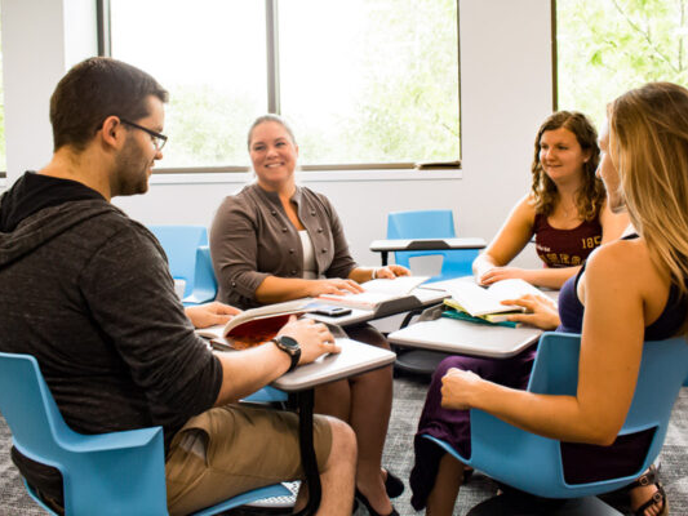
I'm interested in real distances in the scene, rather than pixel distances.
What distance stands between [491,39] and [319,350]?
9.92 ft

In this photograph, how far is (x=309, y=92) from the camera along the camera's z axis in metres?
4.19

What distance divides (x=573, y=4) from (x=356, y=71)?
1.42 metres

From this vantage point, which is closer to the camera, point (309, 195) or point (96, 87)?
point (96, 87)

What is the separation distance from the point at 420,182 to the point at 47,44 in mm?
2701

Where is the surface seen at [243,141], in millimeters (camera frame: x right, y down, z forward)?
(-706, -819, 4297)

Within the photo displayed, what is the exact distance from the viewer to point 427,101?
159 inches

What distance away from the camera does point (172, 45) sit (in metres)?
4.37

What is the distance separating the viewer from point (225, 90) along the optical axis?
4.31 metres

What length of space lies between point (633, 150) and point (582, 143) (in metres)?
1.35

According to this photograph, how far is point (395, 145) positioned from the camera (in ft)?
13.4

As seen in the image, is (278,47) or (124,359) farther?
(278,47)

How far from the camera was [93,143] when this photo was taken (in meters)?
1.13

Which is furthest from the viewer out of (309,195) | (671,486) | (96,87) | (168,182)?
(168,182)

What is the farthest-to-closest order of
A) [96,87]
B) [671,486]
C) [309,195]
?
[309,195]
[671,486]
[96,87]

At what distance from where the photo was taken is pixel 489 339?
1.34 metres

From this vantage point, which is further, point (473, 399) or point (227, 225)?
point (227, 225)

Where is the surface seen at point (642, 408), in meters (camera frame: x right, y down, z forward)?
(0.58, 0.29, 1.17)

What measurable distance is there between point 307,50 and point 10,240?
347cm

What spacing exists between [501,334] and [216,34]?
142 inches

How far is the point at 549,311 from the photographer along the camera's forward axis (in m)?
1.48

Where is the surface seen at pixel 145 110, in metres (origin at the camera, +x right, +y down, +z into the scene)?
(-0.38, -0.28, 1.18)

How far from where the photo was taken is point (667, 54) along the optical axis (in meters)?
3.64
